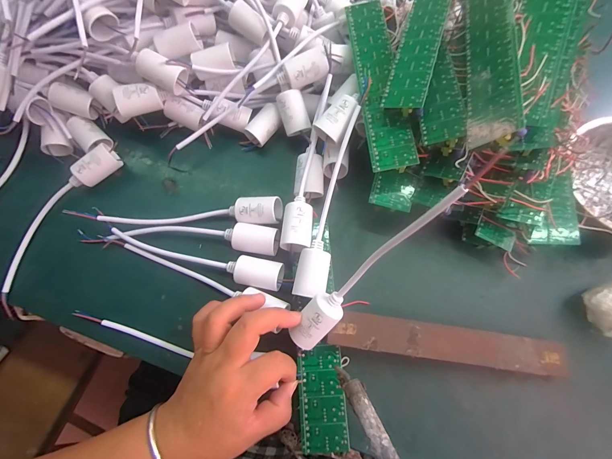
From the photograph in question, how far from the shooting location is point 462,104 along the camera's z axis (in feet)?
0.838

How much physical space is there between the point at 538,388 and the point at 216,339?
28.5 centimetres

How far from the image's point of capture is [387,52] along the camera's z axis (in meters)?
0.308

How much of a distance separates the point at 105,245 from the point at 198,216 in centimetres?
10.0

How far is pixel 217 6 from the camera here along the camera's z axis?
344mm

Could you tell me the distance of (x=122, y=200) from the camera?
351 millimetres

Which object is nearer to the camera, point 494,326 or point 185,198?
point 494,326

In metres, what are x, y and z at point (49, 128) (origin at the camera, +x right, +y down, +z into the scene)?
(-0.288, -0.114, 0.348)

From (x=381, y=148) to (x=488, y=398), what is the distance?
24.3cm

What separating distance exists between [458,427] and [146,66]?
0.446 m

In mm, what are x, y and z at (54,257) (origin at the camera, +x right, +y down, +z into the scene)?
(-267, 29, 331)

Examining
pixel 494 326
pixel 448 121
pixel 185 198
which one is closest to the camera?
pixel 448 121

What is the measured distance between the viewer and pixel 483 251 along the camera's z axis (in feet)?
1.055

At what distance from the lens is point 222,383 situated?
22.5cm

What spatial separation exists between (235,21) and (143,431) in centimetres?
39.5

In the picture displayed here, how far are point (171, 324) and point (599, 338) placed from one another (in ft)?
1.312

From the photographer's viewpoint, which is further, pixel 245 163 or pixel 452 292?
pixel 245 163

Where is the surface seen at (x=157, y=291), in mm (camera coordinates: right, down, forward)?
(-150, 63, 315)

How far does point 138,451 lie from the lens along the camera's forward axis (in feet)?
0.762

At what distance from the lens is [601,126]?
31.6cm

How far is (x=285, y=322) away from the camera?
0.816 feet

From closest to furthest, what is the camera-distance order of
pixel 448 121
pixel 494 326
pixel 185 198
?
1. pixel 448 121
2. pixel 494 326
3. pixel 185 198

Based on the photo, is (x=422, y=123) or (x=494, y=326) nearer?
(x=422, y=123)
